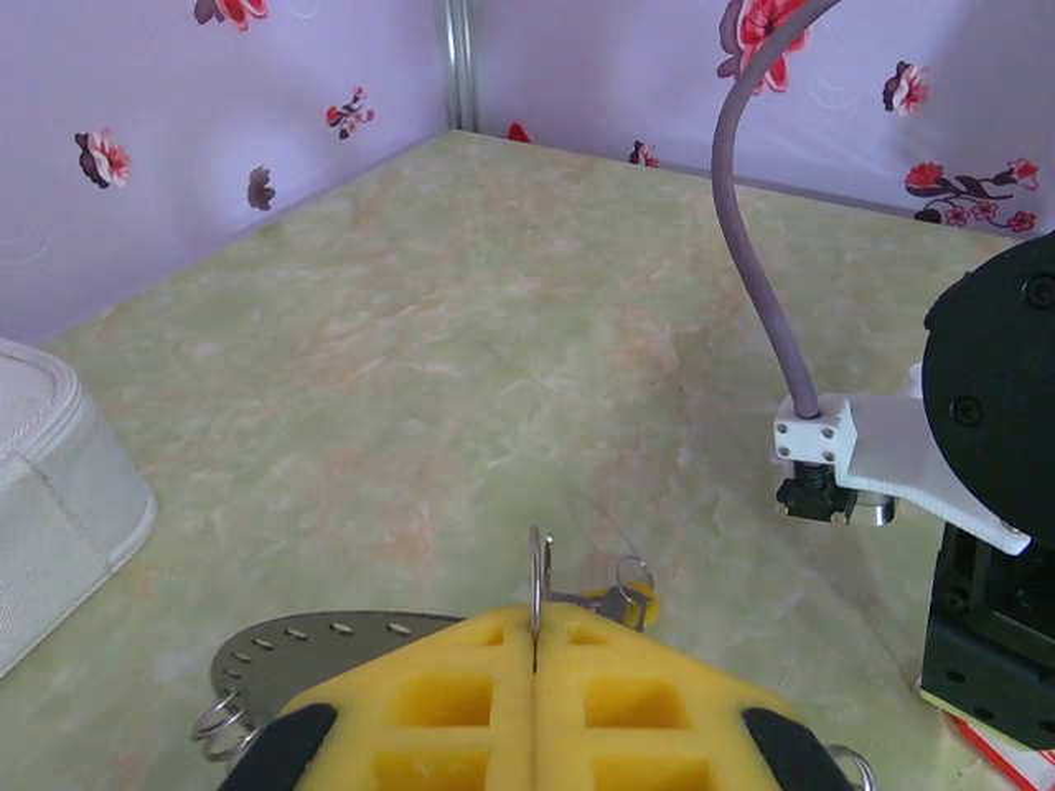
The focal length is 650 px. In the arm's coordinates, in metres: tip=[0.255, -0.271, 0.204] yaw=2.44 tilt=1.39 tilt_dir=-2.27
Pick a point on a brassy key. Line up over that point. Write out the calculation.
Brassy key: at (635, 595)
Where the gripper would land: below the picture
Offset right in the picture ~ 0.039 m
Offset up in the picture ~ 0.122 m
Picture right, in the arm's axes = (cos(yaw), sin(yaw)) = (cos(2.44), sin(2.44)) = (-0.764, 0.645)
Picture up, in the arm's axes = (-sin(yaw), cos(yaw)) = (-0.645, -0.764)
Move = offset right * picture right + offset up * picture up = 0.039 * (-0.764, 0.645) + 0.122 * (-0.645, -0.764) = (-0.108, -0.068) m
Target = tip + move = (0.255, -0.271) + (-0.108, -0.068) = (0.147, -0.339) m
Length of the move = sqrt((-0.108)**2 + (-0.068)**2) = 0.128 m
Lined up to begin with (within 0.02 m)? 0.128 >= 0.02, so no
